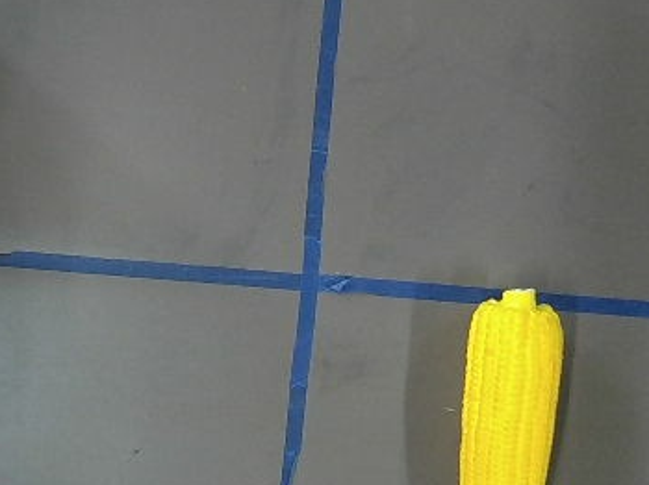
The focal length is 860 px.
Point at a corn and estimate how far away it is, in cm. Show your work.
Location: (518, 339)
Opposite edges: (461, 448), (549, 457)
Apparent span = sqrt((549 - 461)^2 + (457 - 448)^2) = 88 px
Real span: about 4.6 cm
Depth = focal length * real span / apparent span = 860 * 4.6 / 88 = 45.0 cm
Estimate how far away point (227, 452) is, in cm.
50.6
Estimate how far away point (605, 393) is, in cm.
50.2
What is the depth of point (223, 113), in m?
0.492
